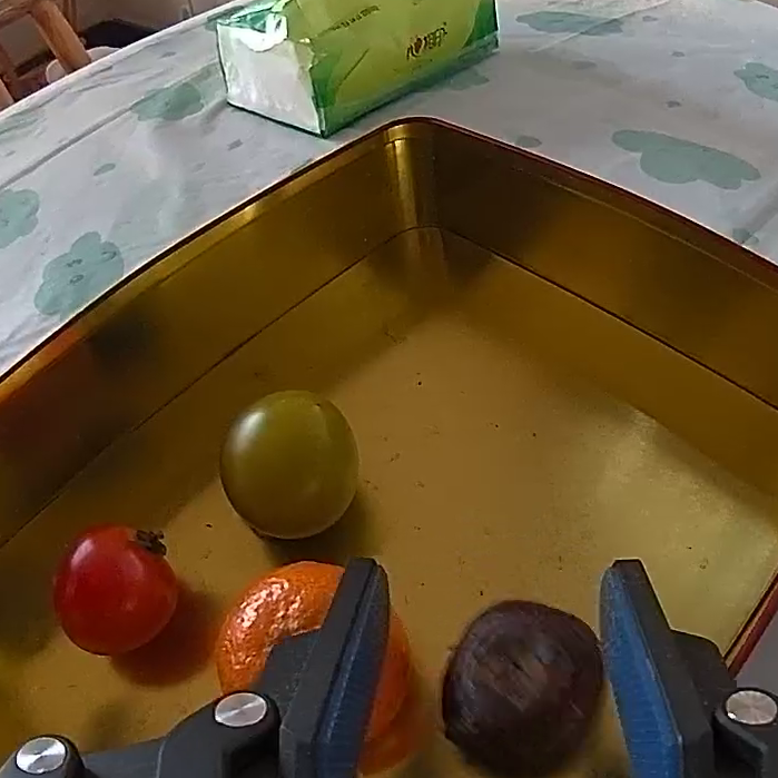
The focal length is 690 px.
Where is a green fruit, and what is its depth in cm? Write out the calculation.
Location: (288, 463)
Opposite edges: (289, 391), (289, 540)
Size in the image = 540 - 391 = 149 px
Actual size: about 3.7 cm
Distance = focal length * actual size / size in the image = 690 * 3.7 / 149 = 17.1 cm
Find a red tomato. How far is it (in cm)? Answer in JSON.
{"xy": [116, 589], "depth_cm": 14.0}
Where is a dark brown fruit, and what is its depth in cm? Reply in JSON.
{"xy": [522, 686], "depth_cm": 12.6}
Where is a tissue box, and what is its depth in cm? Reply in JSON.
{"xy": [364, 49], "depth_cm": 29.2}
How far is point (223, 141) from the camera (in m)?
0.319
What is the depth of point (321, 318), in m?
0.227
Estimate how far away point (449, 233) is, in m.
0.247
